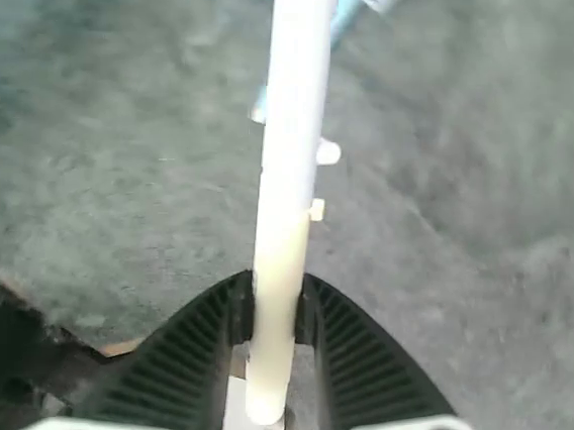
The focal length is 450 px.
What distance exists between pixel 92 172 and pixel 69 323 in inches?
3.36

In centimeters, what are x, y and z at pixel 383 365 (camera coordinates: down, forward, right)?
(3.1, 9.3, 2.0)

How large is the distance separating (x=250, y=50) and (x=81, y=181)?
0.101 m

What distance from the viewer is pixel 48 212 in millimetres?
227

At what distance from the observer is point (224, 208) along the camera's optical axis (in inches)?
8.87

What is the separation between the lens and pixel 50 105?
21.0 centimetres

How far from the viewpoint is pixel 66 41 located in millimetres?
201

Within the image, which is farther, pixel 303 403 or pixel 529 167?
pixel 303 403

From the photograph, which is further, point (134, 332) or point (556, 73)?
point (134, 332)

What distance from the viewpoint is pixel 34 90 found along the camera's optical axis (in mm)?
208

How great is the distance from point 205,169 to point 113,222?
0.177 feet

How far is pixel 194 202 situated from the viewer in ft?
0.738

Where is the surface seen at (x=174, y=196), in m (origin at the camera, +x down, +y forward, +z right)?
(-0.009, 0.224, -0.055)

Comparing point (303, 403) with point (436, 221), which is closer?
point (436, 221)

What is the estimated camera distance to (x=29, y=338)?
0.236m

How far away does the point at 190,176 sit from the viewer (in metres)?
0.220

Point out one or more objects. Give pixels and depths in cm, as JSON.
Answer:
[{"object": "white pen", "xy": [292, 143], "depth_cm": 10.0}, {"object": "grey table covering", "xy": [499, 225], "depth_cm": 22.6}]

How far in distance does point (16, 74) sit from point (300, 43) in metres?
0.167
